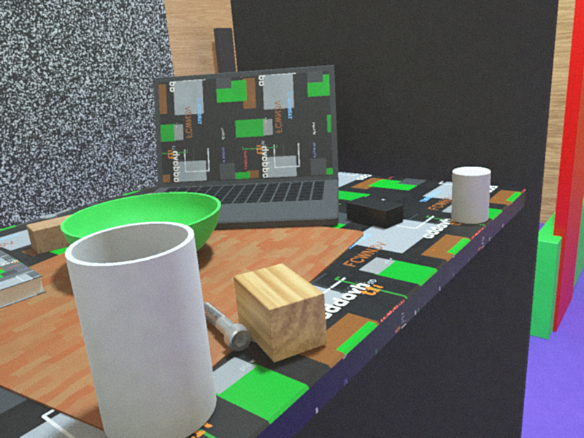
### Which is the closer of the two, the mug near (x=144, y=328) or the cylinder near (x=470, y=195)?
The nearer one is the mug.

### Which is the closer of the two, the spot at pixel (x=137, y=370) or the bolt near (x=231, y=331)?
The nearer one is the spot at pixel (x=137, y=370).

### Which is the closer of the two, the block near (x=281, y=311) or the spot at pixel (x=566, y=393)?
The nearer one is the block near (x=281, y=311).

### Which is the closer of the two, the spot at pixel (x=209, y=298) or the spot at pixel (x=189, y=147)?
The nearer one is the spot at pixel (x=209, y=298).

